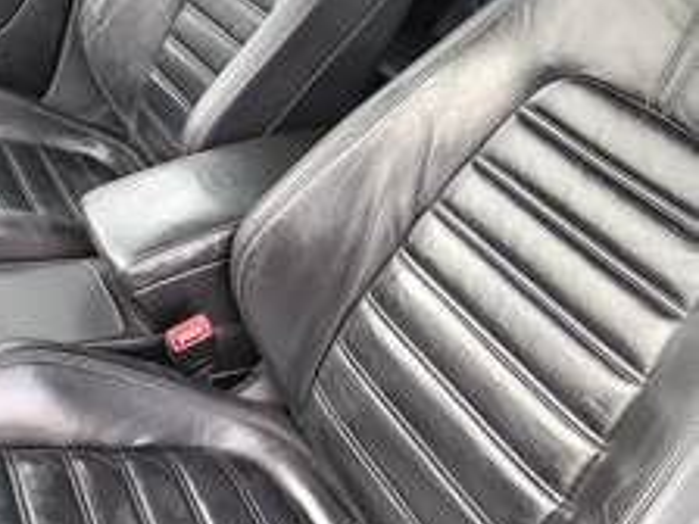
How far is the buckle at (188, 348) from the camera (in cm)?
110.2
